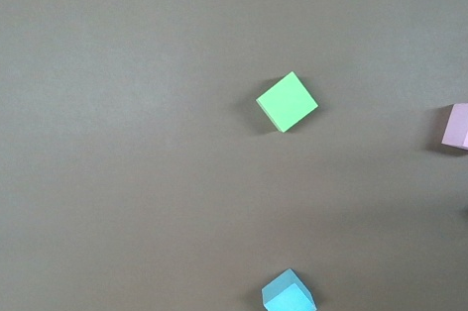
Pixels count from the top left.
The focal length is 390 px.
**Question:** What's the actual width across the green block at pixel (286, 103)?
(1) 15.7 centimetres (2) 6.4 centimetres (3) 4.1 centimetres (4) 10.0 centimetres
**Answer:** 2

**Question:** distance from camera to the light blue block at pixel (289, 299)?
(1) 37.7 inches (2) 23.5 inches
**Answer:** 2

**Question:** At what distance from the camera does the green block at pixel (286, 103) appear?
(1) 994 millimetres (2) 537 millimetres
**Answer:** 2

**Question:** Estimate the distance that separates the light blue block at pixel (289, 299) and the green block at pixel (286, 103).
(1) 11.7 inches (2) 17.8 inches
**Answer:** 1

